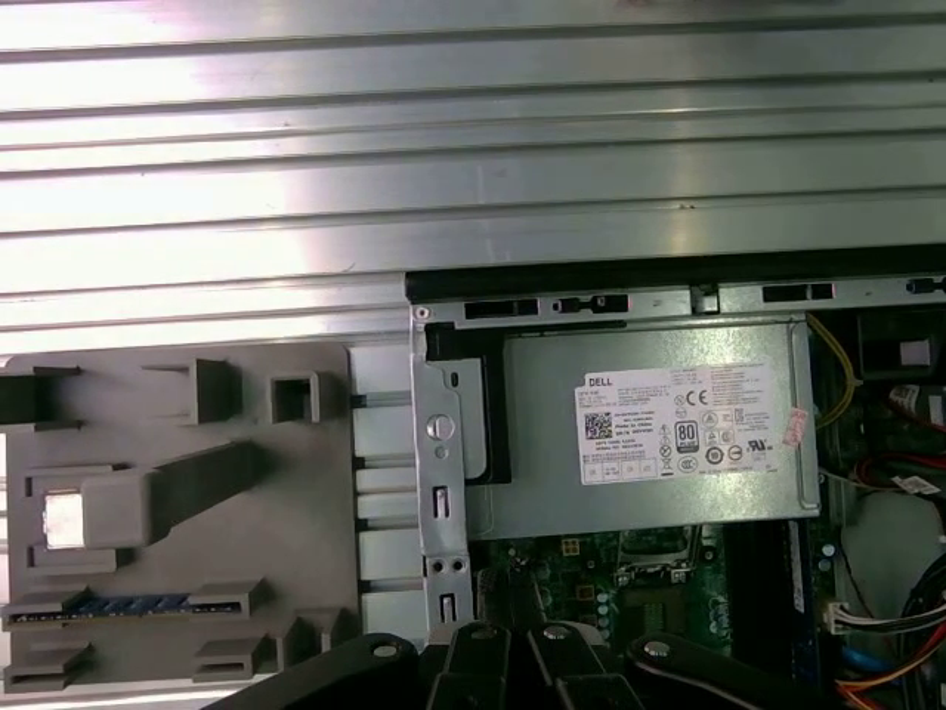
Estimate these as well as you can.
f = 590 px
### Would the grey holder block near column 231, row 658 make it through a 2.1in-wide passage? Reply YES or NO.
YES.

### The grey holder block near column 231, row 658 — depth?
34.4cm.

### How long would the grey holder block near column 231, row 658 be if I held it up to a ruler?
4.2cm.

